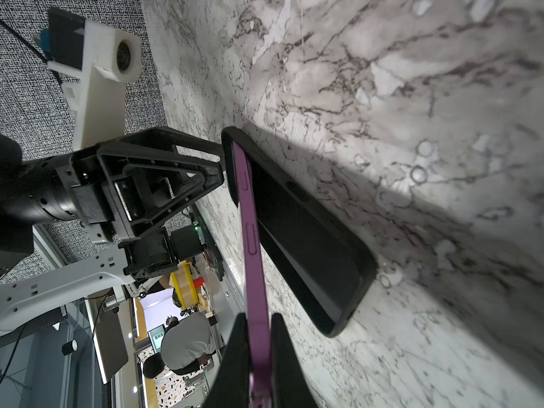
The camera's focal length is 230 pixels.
Which is closest to the camera between the spot at pixel (334, 19) and the spot at pixel (266, 98)? Answer: the spot at pixel (334, 19)
Report the depth value at the spot at pixel (472, 196). Answer: 2.6 inches
What is the distance between the camera and the spot at pixel (252, 368)? Answer: 2.9 inches
Check whether the distance from the camera to the spot at pixel (446, 97) is below 4 inches. Write 1 for yes and 0 for no. Answer: 1
Please report the distance between the lens and the spot at pixel (270, 33). Answer: 4.6 inches
